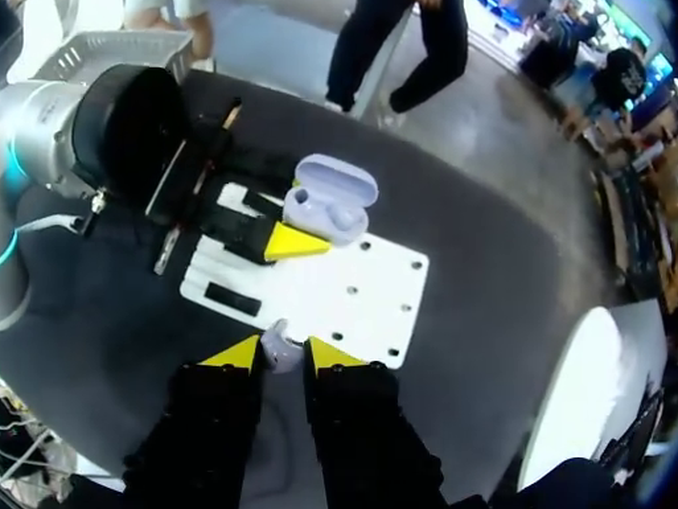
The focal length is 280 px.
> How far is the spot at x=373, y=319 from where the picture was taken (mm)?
343 mm
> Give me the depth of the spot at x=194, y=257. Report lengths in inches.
12.0 in
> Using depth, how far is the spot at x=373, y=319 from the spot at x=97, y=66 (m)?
0.697 m
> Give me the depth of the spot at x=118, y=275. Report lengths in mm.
275 mm
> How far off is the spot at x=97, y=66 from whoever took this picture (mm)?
304 mm
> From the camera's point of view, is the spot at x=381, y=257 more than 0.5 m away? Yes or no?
no
